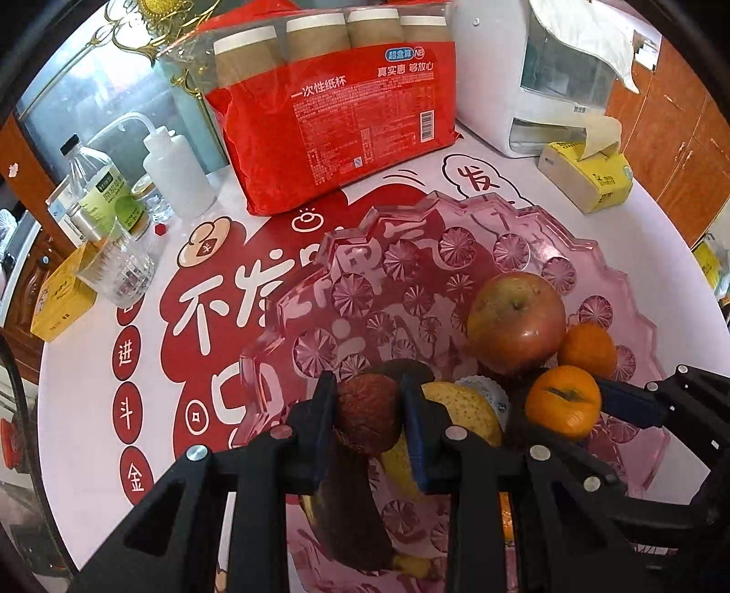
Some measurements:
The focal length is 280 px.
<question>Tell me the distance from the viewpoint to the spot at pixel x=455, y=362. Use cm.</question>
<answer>19.5 cm</answer>
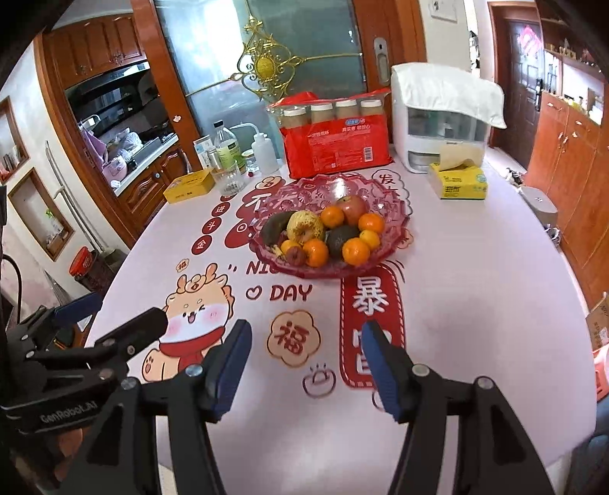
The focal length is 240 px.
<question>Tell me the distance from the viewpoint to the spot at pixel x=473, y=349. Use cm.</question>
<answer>24.9 cm</answer>
